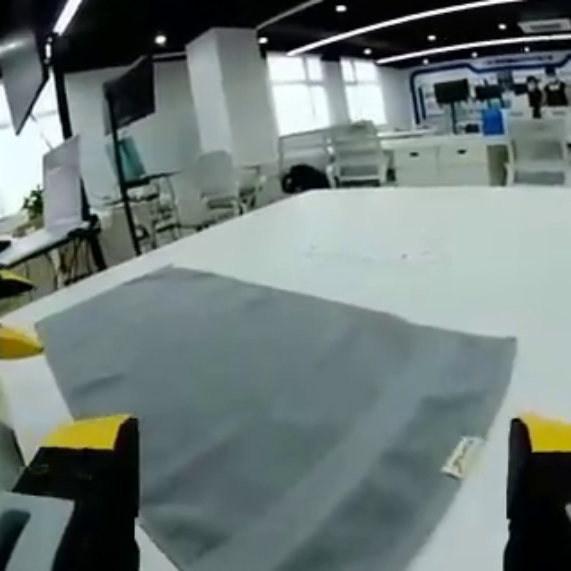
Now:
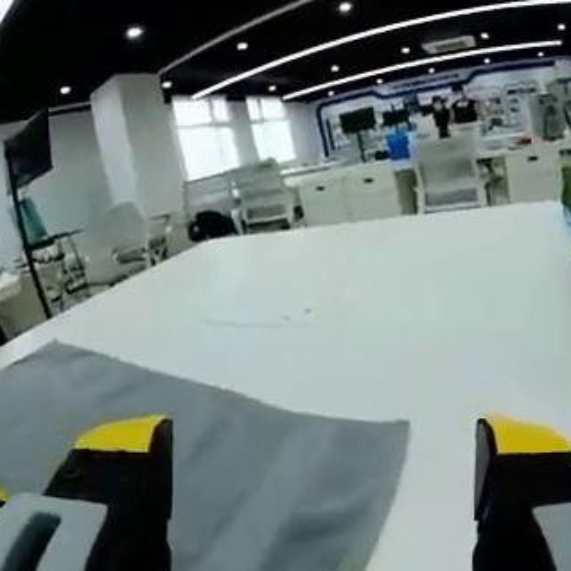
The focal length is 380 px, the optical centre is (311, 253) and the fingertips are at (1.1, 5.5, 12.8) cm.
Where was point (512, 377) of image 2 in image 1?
out of view
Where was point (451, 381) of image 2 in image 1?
[542, 319]
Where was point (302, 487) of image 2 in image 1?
[433, 378]
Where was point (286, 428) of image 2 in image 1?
[414, 335]
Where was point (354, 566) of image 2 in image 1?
[480, 432]
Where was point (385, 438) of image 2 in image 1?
[497, 348]
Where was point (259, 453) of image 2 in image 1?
[393, 352]
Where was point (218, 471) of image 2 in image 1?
[357, 364]
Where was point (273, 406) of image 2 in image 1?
[401, 319]
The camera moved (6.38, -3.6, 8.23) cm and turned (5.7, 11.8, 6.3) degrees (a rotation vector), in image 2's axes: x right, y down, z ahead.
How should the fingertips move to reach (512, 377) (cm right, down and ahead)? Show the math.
Match in image 1: out of view, so can't triangulate
Depth by eye ≈ 29.7 cm
Right of the camera ≈ 18.3 cm
Down from the camera ≈ 11.3 cm
Offset = (right, down, depth) − fingertips = (18.3, 11.3, 29.7) − (1.1, 5.5, 12.8) = (17.2, 5.8, 16.9) cm
If I closed now, would that point be between the fingertips? no
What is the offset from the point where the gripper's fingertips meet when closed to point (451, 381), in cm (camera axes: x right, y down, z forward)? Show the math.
Match in image 1: (542, 319)
Lens distortion: too large to triangulate
Depth by eye ≈ 32.1 cm
Right of the camera ≈ 13.0 cm
Down from the camera ≈ 11.9 cm
Offset = (right, down, depth) − fingertips = (13.0, 11.9, 32.1) − (1.1, 5.5, 12.8) = (11.9, 6.4, 19.3) cm
If I closed now, would that point be between the fingertips? no
